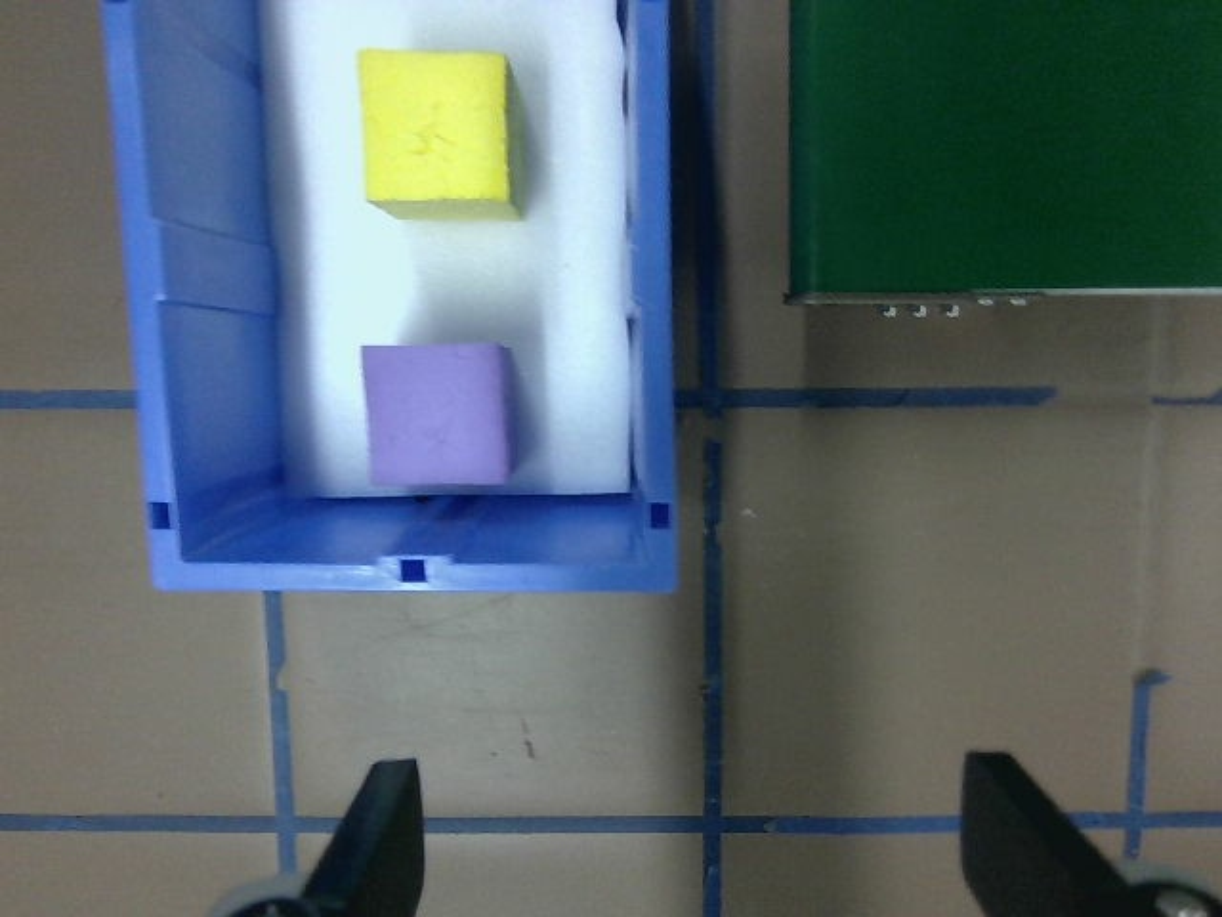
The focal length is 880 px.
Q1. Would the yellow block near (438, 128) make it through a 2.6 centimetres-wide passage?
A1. no

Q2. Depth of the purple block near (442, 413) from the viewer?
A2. about 37.8 centimetres

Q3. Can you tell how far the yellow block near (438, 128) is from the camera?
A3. about 36.4 centimetres

